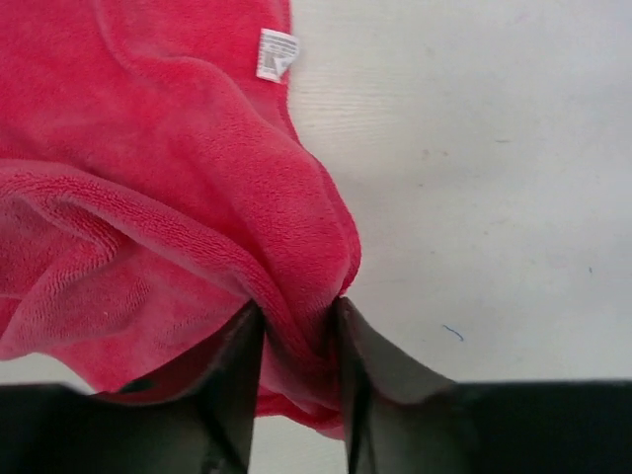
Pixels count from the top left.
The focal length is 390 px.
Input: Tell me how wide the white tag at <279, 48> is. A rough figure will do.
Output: around 0.02m
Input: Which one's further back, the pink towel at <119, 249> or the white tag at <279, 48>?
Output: the white tag
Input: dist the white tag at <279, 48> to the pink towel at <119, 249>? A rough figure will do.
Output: around 0.13m
